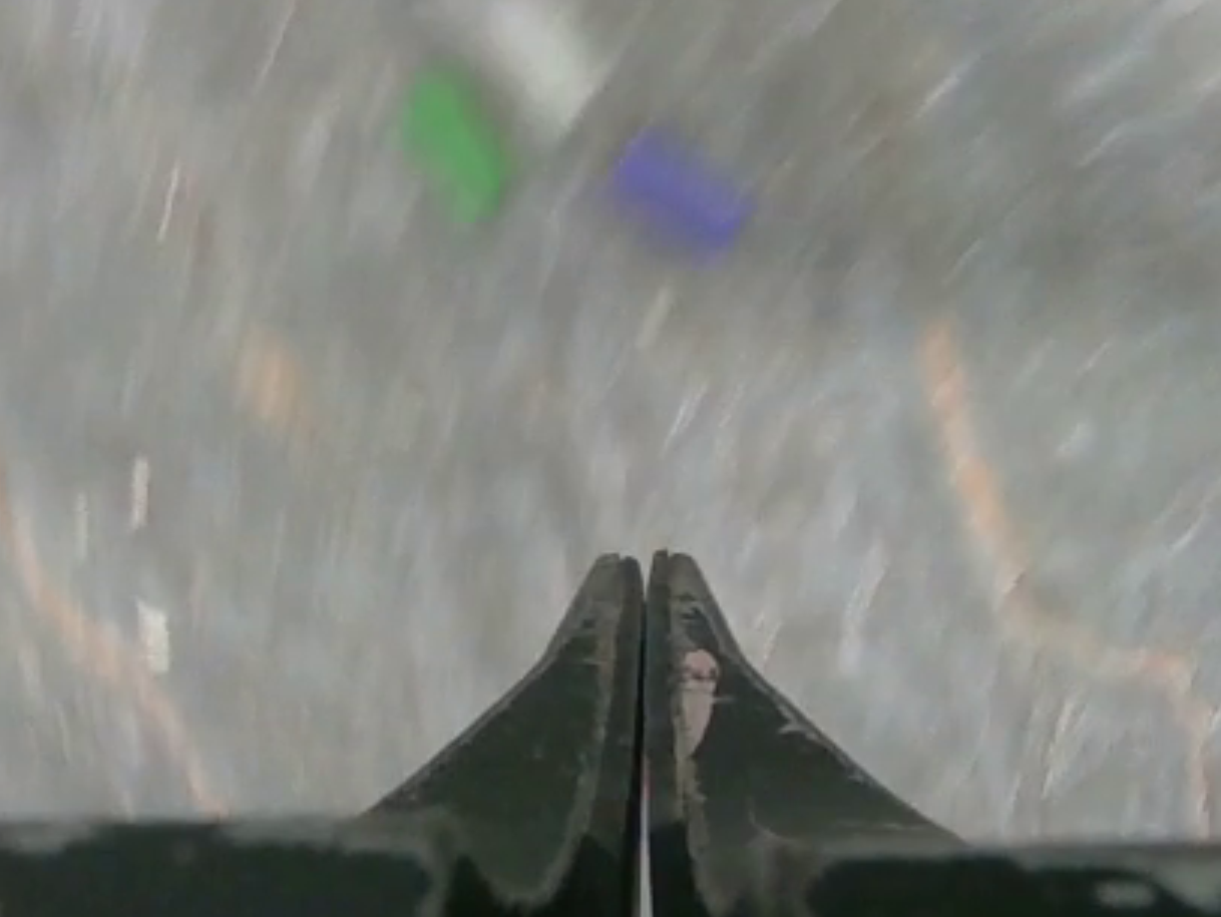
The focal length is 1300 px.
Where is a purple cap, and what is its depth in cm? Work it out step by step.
Pixel: (675, 190)
Endpoints: (624, 154), (736, 236)
Apparent size = √((736 - 624)² + (236 - 154)²) = 139 px
True size ≈ 3.1 cm
Depth = focal length × true size / apparent size = 1300 × 3.1 / 139 = 29.0 cm
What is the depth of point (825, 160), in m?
0.284
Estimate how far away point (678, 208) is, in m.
0.292
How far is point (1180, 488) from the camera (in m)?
0.295
